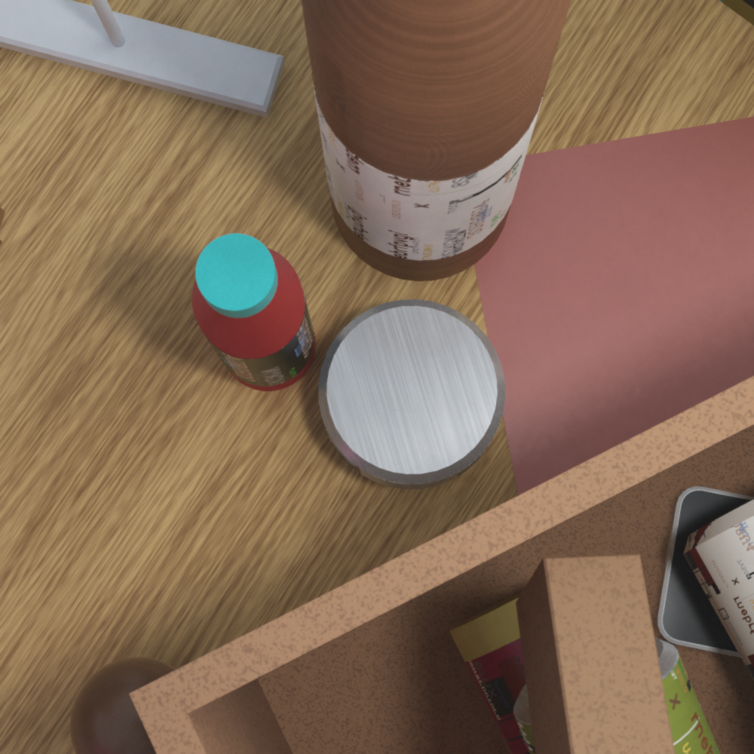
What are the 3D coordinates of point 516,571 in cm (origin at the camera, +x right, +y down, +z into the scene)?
(6.4, 9.0, 63.1)

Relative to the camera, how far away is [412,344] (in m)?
0.617

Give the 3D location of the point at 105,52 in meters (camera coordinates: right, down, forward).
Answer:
(-0.133, -0.159, 0.667)

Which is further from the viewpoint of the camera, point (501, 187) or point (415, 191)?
point (501, 187)

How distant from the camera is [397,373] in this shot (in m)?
0.615

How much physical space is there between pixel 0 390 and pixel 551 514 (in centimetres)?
33.2

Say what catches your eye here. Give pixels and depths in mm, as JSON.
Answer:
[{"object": "can", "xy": [411, 393], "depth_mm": 613}]

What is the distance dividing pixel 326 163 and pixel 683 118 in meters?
0.199

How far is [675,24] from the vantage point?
679mm

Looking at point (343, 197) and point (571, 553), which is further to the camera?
point (571, 553)

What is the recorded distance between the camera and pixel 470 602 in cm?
62.9

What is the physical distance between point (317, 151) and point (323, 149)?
0.104m

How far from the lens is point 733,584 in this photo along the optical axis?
22.18 inches

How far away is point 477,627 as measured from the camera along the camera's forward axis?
1.890 ft

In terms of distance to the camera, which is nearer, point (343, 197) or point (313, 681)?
point (343, 197)

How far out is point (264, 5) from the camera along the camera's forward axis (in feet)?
2.242

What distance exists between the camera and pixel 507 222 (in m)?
0.662

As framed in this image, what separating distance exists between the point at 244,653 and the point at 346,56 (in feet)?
0.614
